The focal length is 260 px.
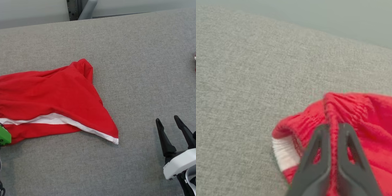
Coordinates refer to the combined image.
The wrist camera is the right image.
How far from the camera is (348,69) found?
0.743 ft

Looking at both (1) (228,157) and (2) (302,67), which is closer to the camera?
(1) (228,157)

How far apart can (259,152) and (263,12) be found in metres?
0.470

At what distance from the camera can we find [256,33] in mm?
248

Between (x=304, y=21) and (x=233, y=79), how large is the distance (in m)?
0.405

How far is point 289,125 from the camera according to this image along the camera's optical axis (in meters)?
0.141

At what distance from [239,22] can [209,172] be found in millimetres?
162

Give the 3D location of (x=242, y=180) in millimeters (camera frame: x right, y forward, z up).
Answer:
(-27, 138, -43)

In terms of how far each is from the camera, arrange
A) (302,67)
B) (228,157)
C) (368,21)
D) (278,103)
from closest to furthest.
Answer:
1. (228,157)
2. (278,103)
3. (302,67)
4. (368,21)

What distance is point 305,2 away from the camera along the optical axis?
0.541 m

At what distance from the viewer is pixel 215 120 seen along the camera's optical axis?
0.166 metres

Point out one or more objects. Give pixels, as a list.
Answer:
- waistband (334, 115)

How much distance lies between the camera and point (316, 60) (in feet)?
0.758

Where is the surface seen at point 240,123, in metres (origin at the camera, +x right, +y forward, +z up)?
(-0.033, 0.166, -0.016)

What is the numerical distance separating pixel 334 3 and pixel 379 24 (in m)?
0.104

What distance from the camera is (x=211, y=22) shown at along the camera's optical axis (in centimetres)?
25.1

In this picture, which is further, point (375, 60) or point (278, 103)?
point (375, 60)

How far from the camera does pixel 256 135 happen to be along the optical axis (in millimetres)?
160
